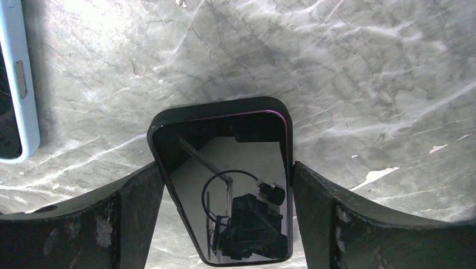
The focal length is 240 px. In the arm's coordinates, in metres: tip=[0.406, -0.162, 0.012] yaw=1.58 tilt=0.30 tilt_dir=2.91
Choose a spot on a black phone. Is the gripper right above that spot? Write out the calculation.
Black phone: pixel (220, 142)
Where the gripper would land: (227, 164)
Offset right in the image ≈ -0.004 m
Offset up in the image ≈ 0.025 m
Image right, in the arm's axes = (cos(yaw), sin(yaw)) = (cos(1.58), sin(1.58)) = (-0.009, 1.000)
Image up, in the arm's axes = (-sin(yaw), cos(yaw)) = (-1.000, -0.009)
Move = offset right × image right + offset up × image up = -0.004 × (-0.009, 1.000) + 0.025 × (-1.000, -0.009) = (-0.025, -0.004) m
New position = tip + move = (0.406, -0.162) + (-0.025, -0.004) = (0.381, -0.166) m
Distance to move = √((-0.025)² + (-0.004)²) = 0.025 m
Lined up (within 0.02 m)? 0.025 ≥ 0.02, so no
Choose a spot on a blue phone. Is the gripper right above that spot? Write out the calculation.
Blue phone: pixel (18, 117)
Where the gripper would land: (227, 164)
Offset right in the image ≈ -0.100 m
Offset up in the image ≈ 0.040 m
Image right, in the arm's axes = (cos(yaw), sin(yaw)) = (cos(1.58), sin(1.58)) = (-0.009, 1.000)
Image up, in the arm's axes = (-sin(yaw), cos(yaw)) = (-1.000, -0.009)
Move = offset right × image right + offset up × image up = -0.100 × (-0.009, 1.000) + 0.040 × (-1.000, -0.009) = (-0.039, -0.100) m
New position = tip + move = (0.406, -0.162) + (-0.039, -0.100) = (0.367, -0.262) m
Distance to move = √((-0.039)² + (-0.100)²) = 0.107 m
Lined up (within 0.02 m)? 0.107 ≥ 0.02, so no
